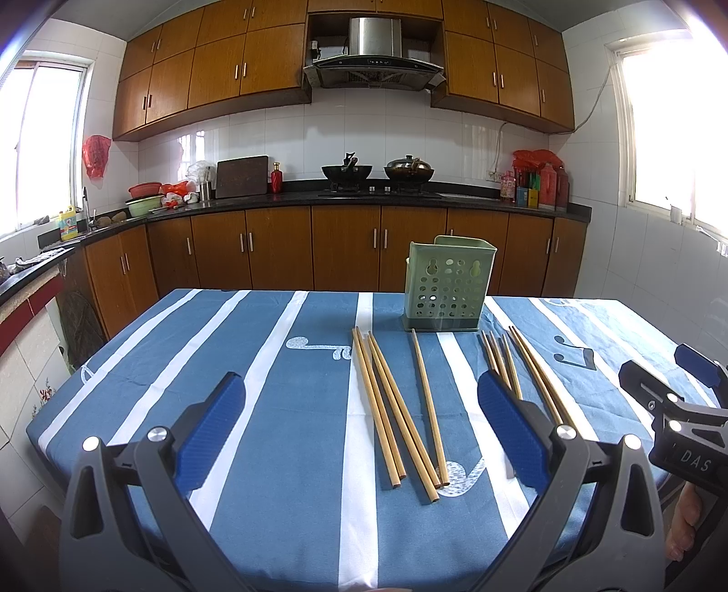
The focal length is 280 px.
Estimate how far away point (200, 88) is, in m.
1.207
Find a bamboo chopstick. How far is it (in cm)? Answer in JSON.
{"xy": [514, 331], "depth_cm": 42.0}
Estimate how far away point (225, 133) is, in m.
1.676
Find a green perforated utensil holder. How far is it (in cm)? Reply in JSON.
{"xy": [448, 274], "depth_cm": 39.3}
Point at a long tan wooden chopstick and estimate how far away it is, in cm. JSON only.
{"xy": [360, 354], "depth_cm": 37.0}
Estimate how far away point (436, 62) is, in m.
1.384
